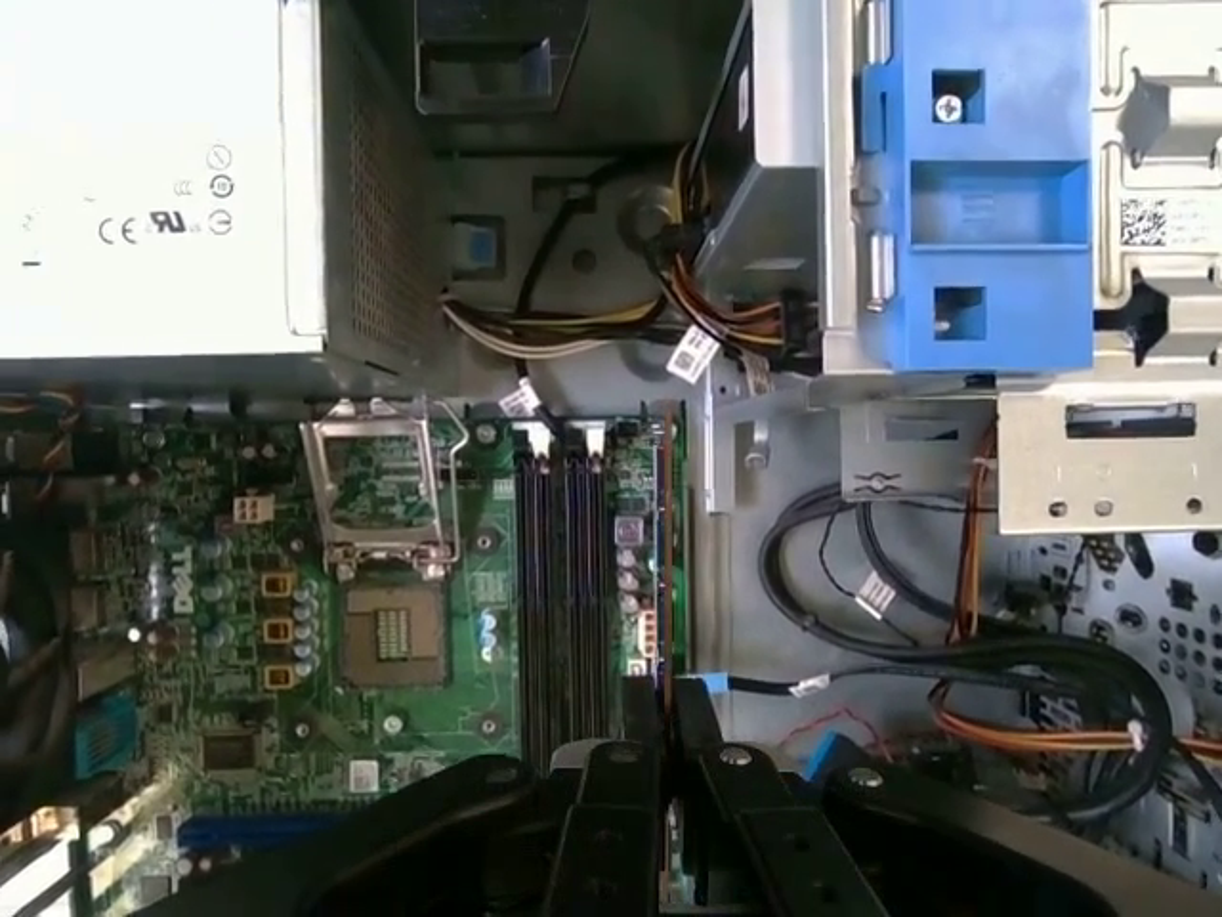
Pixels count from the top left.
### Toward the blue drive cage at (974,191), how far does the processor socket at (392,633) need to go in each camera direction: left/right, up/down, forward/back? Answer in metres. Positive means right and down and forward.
0.163, -0.123, -0.147

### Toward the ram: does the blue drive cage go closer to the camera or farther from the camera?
farther

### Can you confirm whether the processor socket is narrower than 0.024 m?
Nope.

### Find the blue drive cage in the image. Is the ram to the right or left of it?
left

